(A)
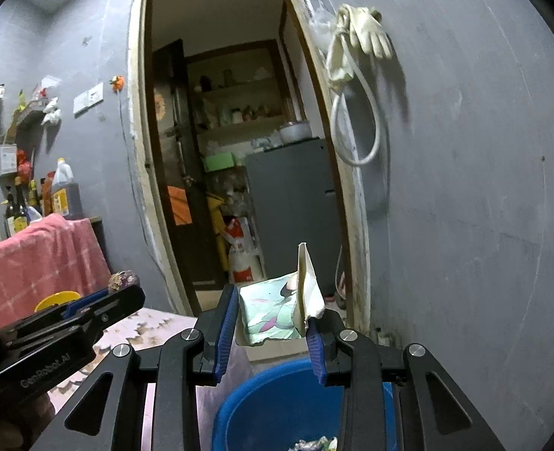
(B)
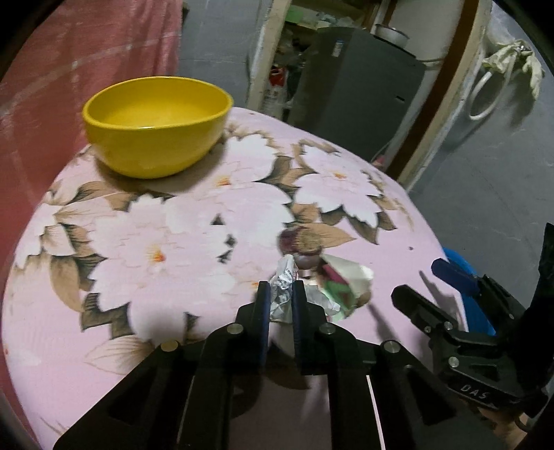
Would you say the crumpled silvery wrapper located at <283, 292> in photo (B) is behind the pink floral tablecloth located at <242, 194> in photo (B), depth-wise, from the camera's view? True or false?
False.
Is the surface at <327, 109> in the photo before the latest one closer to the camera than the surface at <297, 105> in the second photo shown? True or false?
True.
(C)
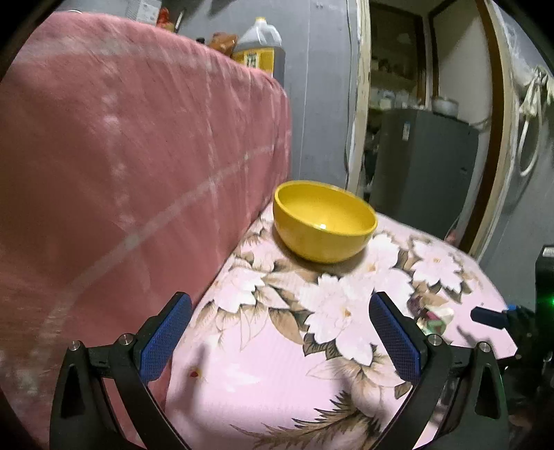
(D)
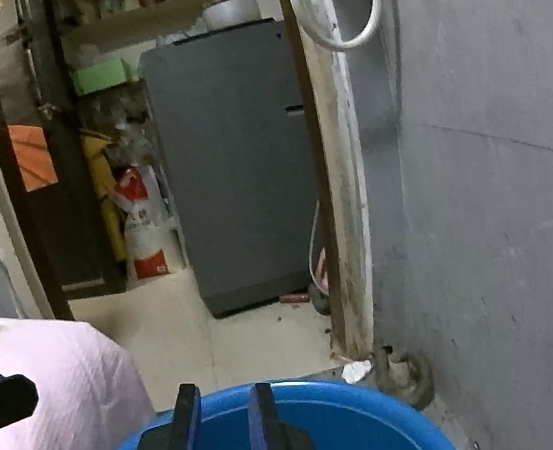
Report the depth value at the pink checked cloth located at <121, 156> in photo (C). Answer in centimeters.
7.7 centimeters.
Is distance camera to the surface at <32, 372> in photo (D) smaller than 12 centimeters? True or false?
False.
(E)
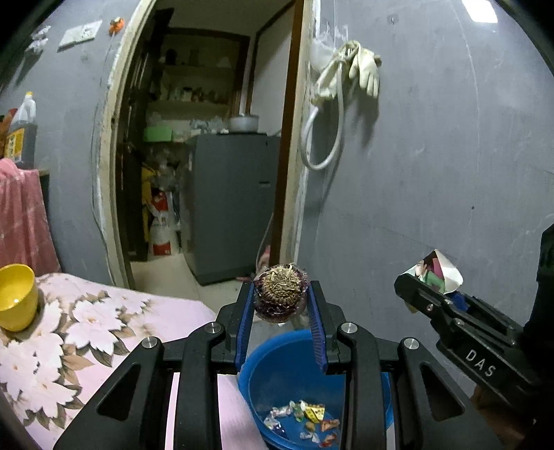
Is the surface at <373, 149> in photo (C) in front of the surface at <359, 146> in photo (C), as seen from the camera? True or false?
False.
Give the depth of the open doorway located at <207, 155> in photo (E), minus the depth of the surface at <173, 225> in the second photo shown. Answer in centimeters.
79.4 centimeters.
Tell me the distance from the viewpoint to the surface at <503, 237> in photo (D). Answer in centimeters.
51.2 centimeters.
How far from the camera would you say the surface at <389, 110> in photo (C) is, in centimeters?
103.5 centimeters.
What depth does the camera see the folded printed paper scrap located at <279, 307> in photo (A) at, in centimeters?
10.2 centimeters.
